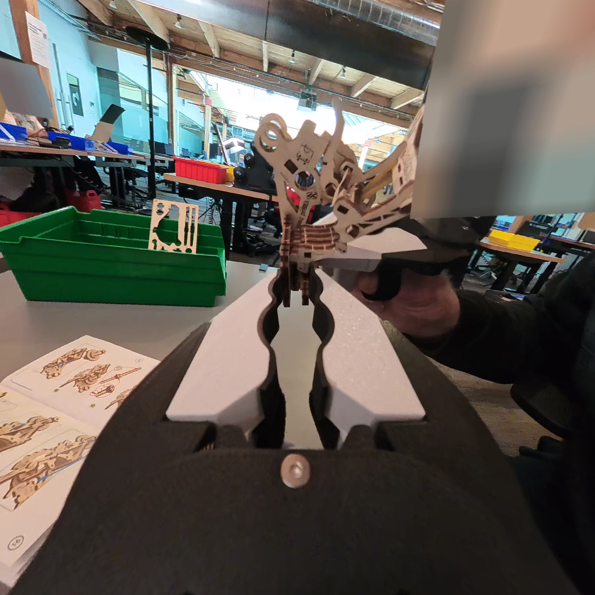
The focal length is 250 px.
> the spot at pixel <42, 9> or the spot at pixel <545, 394> nearer to camera
the spot at pixel <545, 394>
> From where the camera stands, is the spot at pixel <43, 182> or the spot at pixel <471, 385> closer?
the spot at pixel <471, 385>
> If you measured straight from the spot at pixel <545, 394> to the spot at pixel <471, 385> with a ruler, what would you get?
5.0 ft
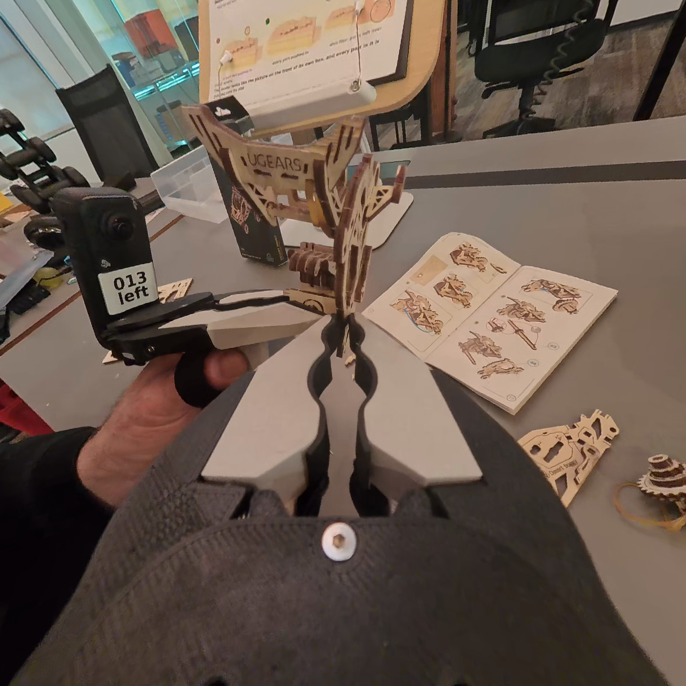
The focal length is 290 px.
> the spot at pixel <337, 429> or the spot at pixel <297, 299> nearer to camera
the spot at pixel <297, 299>
> From where the camera stands, is the spot at pixel <589, 337> or the spot at pixel <594, 76> closer?
the spot at pixel <589, 337>
> If you measured straight from the spot at pixel <594, 76> to the spot at pixel <249, 314> with a ruler, what would you get?
11.9 ft
